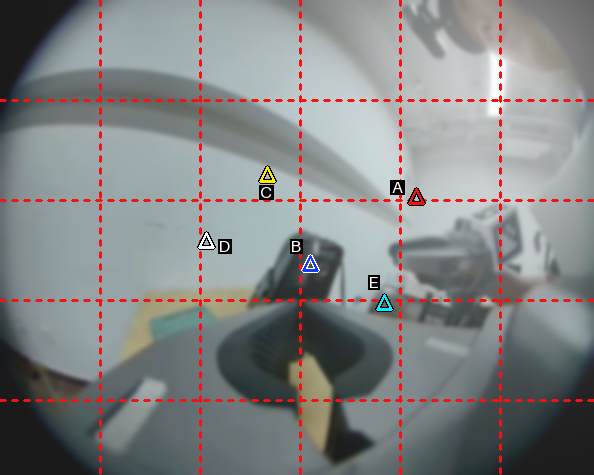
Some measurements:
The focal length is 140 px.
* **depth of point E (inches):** 60
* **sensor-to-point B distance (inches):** 11
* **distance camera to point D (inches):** 19
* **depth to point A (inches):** 83
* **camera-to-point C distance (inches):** 23
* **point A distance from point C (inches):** 111
